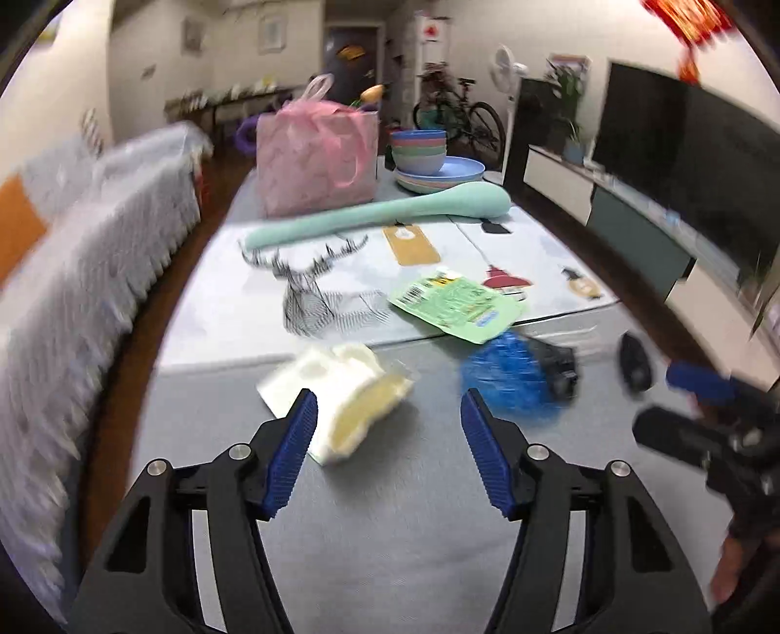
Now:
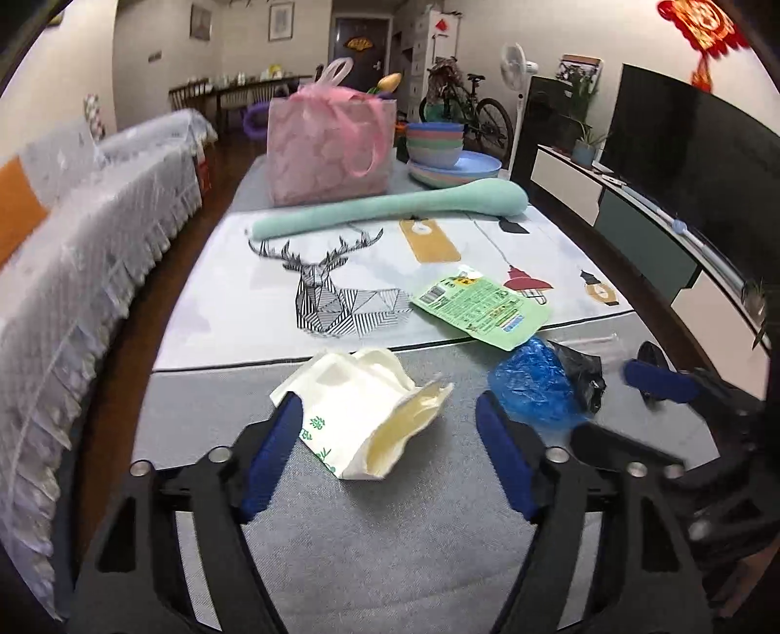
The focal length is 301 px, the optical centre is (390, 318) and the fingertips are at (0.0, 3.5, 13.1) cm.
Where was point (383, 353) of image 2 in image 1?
[362, 350]
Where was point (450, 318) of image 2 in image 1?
[425, 315]
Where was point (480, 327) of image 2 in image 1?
[453, 324]
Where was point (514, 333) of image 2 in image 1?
[487, 328]
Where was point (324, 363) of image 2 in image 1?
[306, 360]
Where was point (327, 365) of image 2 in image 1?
[309, 362]
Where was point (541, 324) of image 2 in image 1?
[516, 319]
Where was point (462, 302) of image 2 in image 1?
[438, 301]
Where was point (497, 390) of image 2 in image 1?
[470, 383]
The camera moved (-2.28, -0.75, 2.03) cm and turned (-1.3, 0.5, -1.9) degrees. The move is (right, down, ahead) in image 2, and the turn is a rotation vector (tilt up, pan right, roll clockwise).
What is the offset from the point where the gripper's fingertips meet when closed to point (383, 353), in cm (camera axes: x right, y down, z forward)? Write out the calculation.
Match in image 1: (362, 350)
Lens distortion: small
With the camera's turn undone = (362, 350) rotated by (1.3, -0.5, 1.9) degrees = (358, 342)
Parallax in x = 358 - 383 = -25 px
Pixels from centre = 358 - 390 = -32 px
Depth = (focal length * move right - pixels from centre * move ahead) / parallax = (301 * (-2.28) - (-32) * 2.03) / (-25) = (-686.28 - (-64.96)) / (-25) = -621.32 / (-25) = 24.9 cm
Right of the camera = (x - centre x) * depth / focal length = (383 - 390) * 24.9 / 301 = -0.6 cm
Down from the camera = (y - centre y) * depth / focal length = (353 - 318) * 24.9 / 301 = 2.9 cm
Offset = (right, down, depth) - fingertips = (-0.6, 2.9, 24.9) - (0.0, 3.5, 13.1) = (-0.6, -0.6, 11.8) cm
If I closed now, would that point be between the fingertips? no
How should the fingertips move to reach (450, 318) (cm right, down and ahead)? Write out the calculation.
Match in image 1: (425, 315)
Lens distortion: small
With the camera's turn undone = (425, 315) rotated by (1.3, -0.5, 1.9) degrees = (423, 309)
Parallax in x = 423 - 450 = -27 px
Pixels from centre = 423 - 390 = 33 px
Depth = (focal length * move right - pixels from centre * move ahead) / parallax = (301 * (-2.28) - 33 * 2.03) / (-27) = (-686.28 - 66.99) / (-27) = -753.27 / (-27) = 27.9 cm
Right of the camera = (x - centre x) * depth / focal length = (450 - 390) * 27.9 / 301 = 5.6 cm
Down from the camera = (y - centre y) * depth / focal length = (318 - 318) * 27.9 / 301 = 0.0 cm
Offset = (right, down, depth) - fingertips = (5.6, 0.0, 27.9) - (0.0, 3.5, 13.1) = (5.6, -3.5, 14.8) cm
If I closed now, would that point be between the fingertips? no
